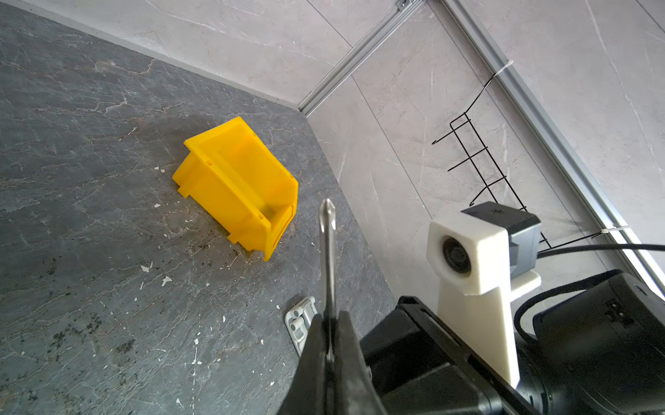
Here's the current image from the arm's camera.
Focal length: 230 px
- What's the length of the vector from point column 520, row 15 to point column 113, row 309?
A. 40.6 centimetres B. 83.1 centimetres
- B. 83.1 centimetres
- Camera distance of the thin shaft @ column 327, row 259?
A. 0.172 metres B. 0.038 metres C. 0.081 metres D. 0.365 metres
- C. 0.081 metres
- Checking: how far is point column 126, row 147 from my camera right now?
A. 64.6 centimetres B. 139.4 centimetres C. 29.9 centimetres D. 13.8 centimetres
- C. 29.9 centimetres
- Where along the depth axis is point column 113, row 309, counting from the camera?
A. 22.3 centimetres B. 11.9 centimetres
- A. 22.3 centimetres
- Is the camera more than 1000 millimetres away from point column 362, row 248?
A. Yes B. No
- B. No
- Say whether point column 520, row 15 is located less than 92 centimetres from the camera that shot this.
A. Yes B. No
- A. Yes
